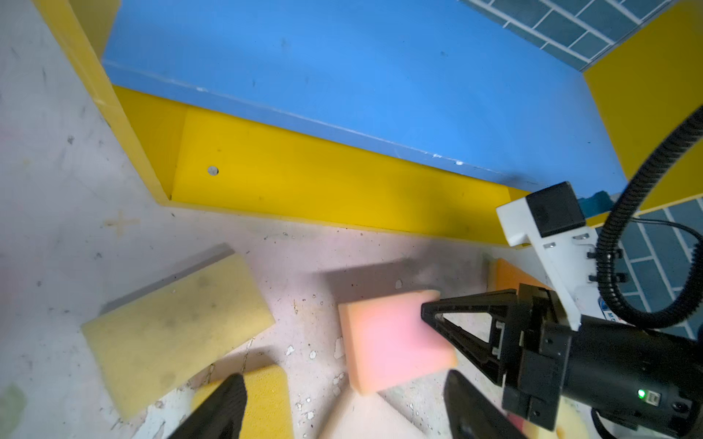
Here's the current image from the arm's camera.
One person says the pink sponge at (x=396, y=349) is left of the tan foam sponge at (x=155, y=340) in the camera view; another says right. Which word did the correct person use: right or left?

right

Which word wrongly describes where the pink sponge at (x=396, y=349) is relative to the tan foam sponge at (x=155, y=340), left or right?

left

